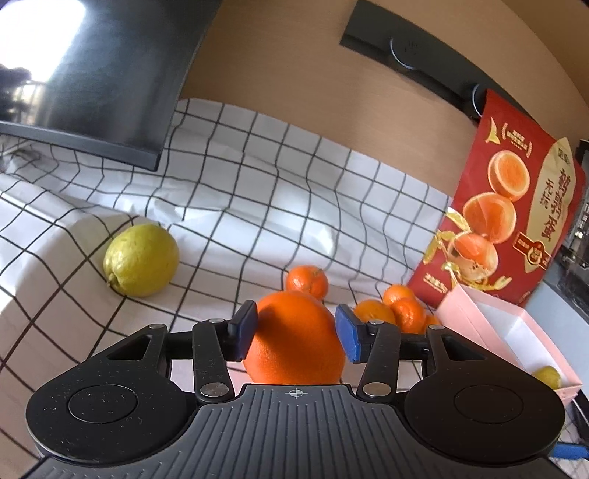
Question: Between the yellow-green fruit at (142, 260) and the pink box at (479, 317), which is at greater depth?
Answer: The pink box

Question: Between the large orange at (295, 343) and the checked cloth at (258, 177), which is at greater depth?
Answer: The checked cloth

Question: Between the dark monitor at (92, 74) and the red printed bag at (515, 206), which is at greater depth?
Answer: The red printed bag

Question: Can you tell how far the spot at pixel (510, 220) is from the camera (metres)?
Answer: 0.308 metres

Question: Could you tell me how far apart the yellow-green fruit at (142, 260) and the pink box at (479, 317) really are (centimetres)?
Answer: 33.9 centimetres

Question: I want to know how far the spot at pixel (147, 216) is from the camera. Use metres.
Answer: 0.283 metres

